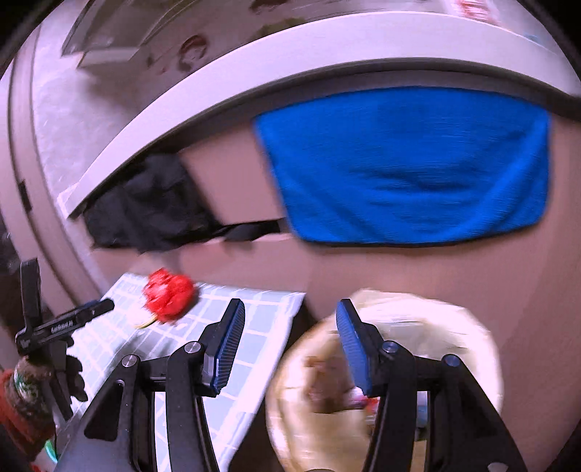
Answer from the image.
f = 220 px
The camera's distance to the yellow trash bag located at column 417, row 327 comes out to 0.244 metres.
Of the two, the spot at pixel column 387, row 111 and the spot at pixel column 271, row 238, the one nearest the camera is the spot at pixel column 387, row 111.
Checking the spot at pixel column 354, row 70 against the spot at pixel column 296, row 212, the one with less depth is the spot at pixel column 354, row 70.
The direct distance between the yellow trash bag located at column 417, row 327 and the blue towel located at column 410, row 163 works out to 0.201 metres.
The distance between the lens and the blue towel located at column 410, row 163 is 0.187 metres.
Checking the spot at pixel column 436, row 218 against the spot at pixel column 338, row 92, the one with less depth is the spot at pixel column 338, row 92.
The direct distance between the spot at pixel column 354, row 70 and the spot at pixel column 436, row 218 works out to 0.177 metres.
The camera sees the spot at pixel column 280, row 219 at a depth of 0.293 metres.
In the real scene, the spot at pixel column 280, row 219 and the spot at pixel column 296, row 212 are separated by 0.037 metres, point to point.
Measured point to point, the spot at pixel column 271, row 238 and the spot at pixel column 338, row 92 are 0.210 metres apart.
